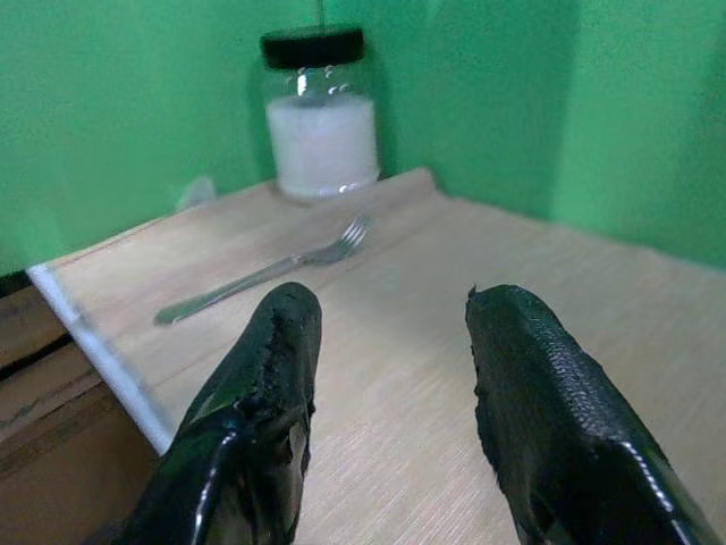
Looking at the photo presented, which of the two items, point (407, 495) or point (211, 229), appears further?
point (211, 229)

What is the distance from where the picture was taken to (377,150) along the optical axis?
0.457 metres

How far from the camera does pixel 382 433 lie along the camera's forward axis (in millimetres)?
223

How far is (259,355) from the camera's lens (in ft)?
0.226

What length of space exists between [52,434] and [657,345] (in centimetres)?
56.3

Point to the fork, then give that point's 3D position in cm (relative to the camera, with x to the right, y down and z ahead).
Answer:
(267, 274), at (-7.3, 0.4, 35.0)

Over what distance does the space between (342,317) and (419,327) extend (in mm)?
52

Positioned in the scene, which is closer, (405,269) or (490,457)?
(490,457)

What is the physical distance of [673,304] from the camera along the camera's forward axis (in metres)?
0.287

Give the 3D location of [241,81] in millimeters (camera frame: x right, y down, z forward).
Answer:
(-122, -187, 455)

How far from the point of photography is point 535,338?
0.236 ft

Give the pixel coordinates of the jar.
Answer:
(320, 114)

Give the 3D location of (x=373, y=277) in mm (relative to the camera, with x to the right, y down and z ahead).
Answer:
(8, 6, 341)

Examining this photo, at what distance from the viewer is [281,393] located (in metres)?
0.067

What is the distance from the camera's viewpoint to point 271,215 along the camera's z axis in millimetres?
445

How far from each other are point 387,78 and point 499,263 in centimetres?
22.5

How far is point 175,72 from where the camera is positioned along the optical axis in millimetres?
421

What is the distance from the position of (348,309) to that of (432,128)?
214 mm
